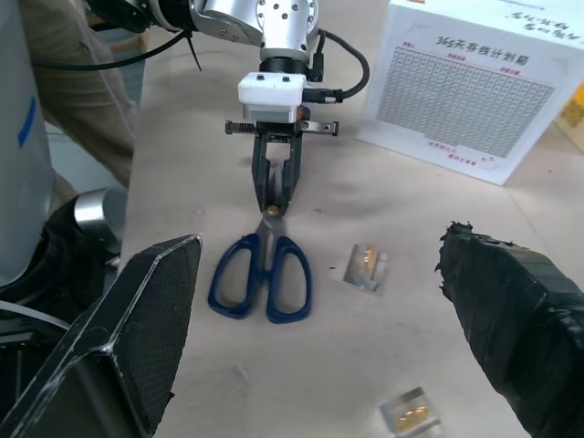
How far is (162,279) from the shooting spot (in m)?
0.076

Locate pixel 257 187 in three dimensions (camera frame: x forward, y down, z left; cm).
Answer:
(31.7, -2.8, 2.5)

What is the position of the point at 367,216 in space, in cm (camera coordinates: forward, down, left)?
(34.3, -0.2, -7.7)

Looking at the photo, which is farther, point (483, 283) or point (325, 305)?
point (325, 305)

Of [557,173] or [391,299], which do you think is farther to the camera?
[557,173]

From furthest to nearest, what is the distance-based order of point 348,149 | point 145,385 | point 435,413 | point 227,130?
point 348,149, point 227,130, point 435,413, point 145,385

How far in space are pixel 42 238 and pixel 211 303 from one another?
20.5cm

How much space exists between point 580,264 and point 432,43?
0.238 m

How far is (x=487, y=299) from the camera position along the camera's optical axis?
7.9cm

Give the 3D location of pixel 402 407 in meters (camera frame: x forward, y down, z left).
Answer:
(0.242, 0.128, -0.079)

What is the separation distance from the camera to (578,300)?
0.062 m

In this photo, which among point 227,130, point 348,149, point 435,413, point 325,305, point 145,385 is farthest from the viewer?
point 348,149

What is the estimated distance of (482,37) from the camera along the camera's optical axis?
0.939 feet

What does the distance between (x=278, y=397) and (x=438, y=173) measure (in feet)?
0.900

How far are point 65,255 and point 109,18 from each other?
0.803ft

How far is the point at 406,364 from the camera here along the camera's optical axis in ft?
0.856

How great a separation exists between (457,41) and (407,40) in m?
0.041

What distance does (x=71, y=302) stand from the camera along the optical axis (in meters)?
0.363

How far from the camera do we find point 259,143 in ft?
1.038

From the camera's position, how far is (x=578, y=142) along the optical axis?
1.324ft

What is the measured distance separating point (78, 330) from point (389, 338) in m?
0.251

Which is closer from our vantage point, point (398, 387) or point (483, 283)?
point (483, 283)

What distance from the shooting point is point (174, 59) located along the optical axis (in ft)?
1.569
